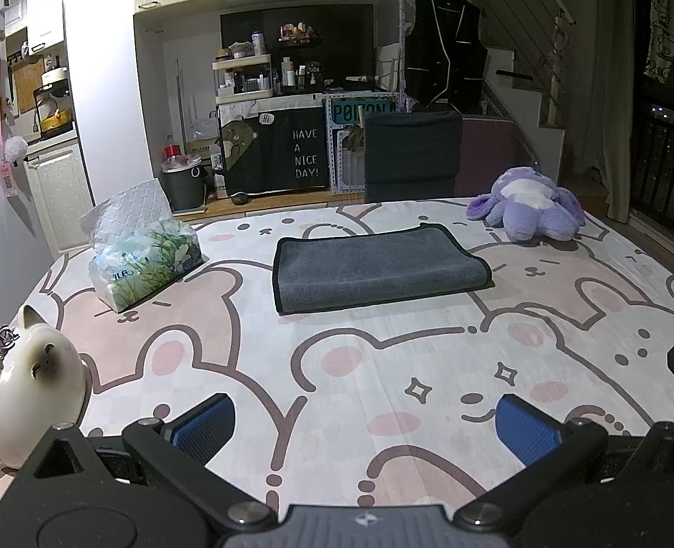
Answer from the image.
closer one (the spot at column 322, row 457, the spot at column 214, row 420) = spot at column 214, row 420
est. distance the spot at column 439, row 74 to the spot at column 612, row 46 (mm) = 1707
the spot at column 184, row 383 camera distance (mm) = 409
